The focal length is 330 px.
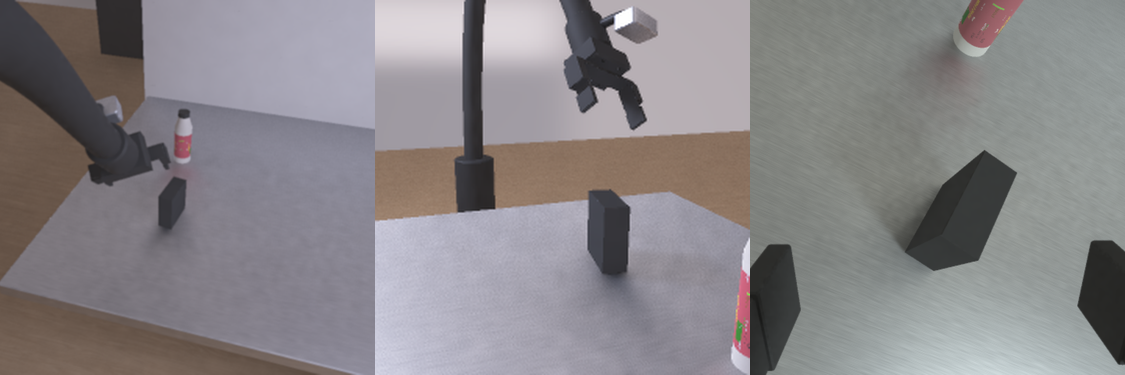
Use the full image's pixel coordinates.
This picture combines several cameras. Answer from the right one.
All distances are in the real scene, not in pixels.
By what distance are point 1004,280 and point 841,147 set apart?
0.194m

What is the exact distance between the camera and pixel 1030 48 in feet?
1.401

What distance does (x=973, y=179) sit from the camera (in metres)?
0.232

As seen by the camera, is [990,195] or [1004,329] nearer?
[990,195]

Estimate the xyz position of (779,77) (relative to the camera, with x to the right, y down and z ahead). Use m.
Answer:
(-0.143, -0.100, 0.287)

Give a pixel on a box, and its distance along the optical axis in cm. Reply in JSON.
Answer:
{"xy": [962, 214], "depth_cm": 22.0}

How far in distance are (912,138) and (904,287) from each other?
0.459 feet

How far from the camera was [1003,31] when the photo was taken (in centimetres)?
41.8

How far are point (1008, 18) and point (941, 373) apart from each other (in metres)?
0.337

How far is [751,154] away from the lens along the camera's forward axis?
0.258 metres

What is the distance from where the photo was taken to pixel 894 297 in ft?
0.871

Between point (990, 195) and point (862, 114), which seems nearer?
point (990, 195)

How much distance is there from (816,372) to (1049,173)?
29.2 cm

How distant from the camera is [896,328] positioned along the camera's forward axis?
0.848ft

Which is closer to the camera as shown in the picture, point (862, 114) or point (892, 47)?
point (862, 114)

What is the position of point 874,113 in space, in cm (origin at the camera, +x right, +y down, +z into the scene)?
(-6.1, -7.1, 31.2)

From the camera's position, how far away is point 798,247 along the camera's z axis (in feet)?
0.818

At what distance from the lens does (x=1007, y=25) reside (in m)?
0.425
